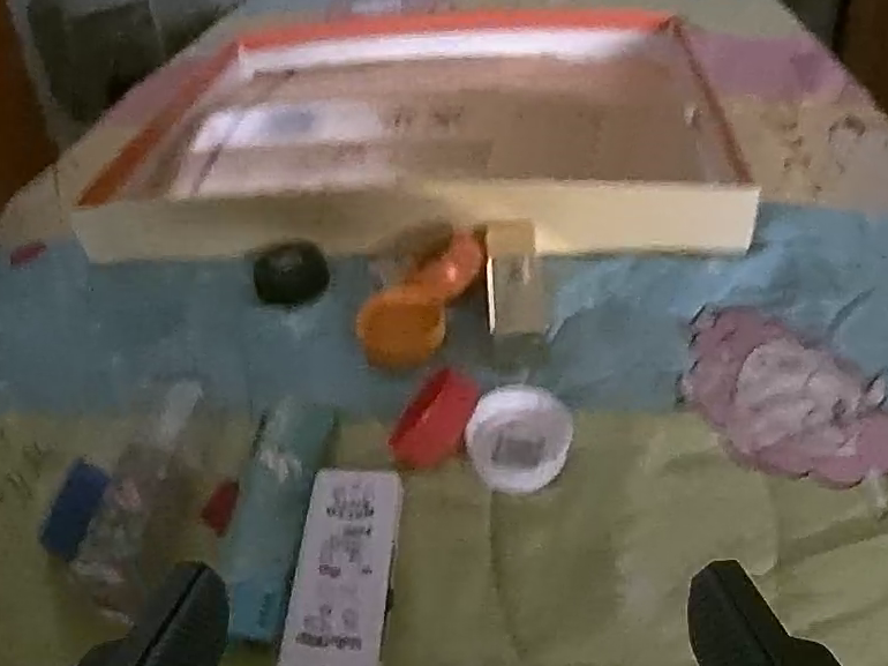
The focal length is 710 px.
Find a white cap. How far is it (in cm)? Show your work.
Location: (518, 435)
Edges: (493, 489), (543, 390)
Apparent size = √((543 - 493)² + (489 - 390)²) = 111 px
Actual size ≈ 3.3 cm
Distance = focal length × actual size / apparent size = 710 × 3.3 / 111 = 21.1 cm
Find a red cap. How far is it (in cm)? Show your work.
Location: (428, 429)
Edges: (410, 466), (462, 375)
Apparent size = √((462 - 410)² + (466 - 375)²) = 105 px
Actual size ≈ 3.1 cm
Distance = focal length × actual size / apparent size = 710 × 3.1 / 105 = 21.0 cm
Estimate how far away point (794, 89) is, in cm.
39.2
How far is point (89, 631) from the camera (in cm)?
17.7
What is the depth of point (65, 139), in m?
2.043
